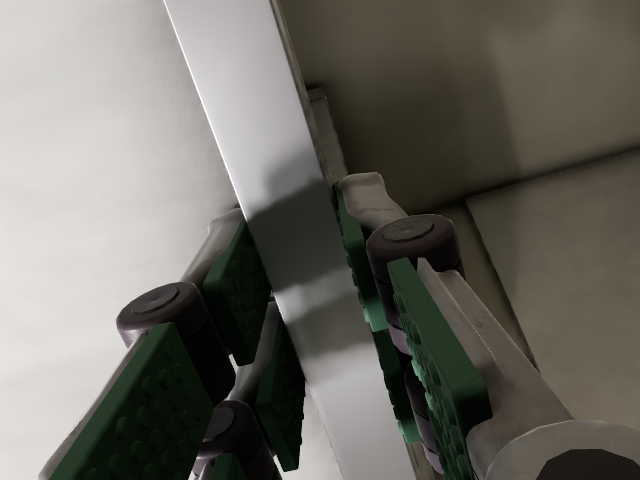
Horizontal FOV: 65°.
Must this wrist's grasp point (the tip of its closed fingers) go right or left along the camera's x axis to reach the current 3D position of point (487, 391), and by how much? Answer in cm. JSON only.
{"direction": "right", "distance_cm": 1.7}

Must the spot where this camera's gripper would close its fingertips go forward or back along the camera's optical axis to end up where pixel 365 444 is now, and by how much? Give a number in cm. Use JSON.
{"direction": "forward", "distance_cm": 1.8}

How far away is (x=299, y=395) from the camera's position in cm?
12.8

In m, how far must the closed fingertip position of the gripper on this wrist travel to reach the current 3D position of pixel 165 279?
0.049

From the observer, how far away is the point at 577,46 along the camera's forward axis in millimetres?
565

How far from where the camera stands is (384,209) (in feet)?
0.341

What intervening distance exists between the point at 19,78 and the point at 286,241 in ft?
0.260

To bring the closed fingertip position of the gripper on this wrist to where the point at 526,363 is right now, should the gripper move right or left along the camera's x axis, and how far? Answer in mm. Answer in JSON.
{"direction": "right", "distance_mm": 24}

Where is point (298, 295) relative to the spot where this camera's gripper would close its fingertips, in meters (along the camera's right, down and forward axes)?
(-0.006, -0.002, 0.000)

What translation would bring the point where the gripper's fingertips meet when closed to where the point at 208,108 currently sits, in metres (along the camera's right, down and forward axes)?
(-0.025, -0.046, -0.017)

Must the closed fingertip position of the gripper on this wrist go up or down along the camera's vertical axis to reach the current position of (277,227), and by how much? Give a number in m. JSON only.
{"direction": "up", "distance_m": 0.019}

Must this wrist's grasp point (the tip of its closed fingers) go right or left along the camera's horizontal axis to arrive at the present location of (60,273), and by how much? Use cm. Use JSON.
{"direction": "left", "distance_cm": 7.6}

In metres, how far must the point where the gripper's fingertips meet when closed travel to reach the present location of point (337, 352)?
0.016

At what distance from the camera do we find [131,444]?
66 millimetres

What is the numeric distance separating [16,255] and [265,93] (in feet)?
0.295

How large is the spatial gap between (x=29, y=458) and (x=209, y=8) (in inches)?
6.26

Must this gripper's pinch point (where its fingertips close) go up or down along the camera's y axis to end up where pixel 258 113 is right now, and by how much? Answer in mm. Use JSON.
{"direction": "up", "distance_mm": 45}

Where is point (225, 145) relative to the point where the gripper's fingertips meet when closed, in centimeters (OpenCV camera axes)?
(-2.2, -3.8, -1.4)

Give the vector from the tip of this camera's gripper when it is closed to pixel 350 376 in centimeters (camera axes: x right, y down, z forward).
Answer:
(0.8, 2.1, 1.0)

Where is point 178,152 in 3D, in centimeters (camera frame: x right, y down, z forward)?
(-3.8, -2.3, 13.3)
